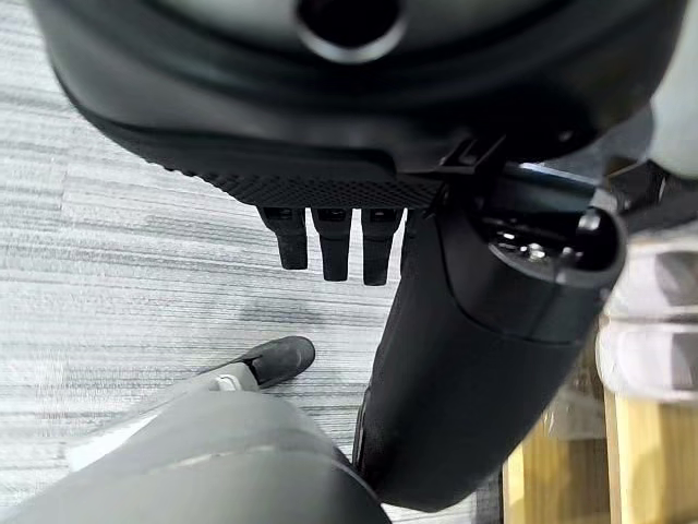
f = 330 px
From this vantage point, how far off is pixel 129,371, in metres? 0.492 metres, roughly.
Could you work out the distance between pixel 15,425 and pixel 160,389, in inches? They're about 7.3 inches apart.
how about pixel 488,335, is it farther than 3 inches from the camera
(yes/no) No.
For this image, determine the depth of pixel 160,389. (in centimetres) Roughly 49.9 centimetres.
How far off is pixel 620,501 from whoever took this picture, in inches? I'd estimate 14.2 inches.
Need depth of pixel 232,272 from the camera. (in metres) Estimated at 0.534 metres.
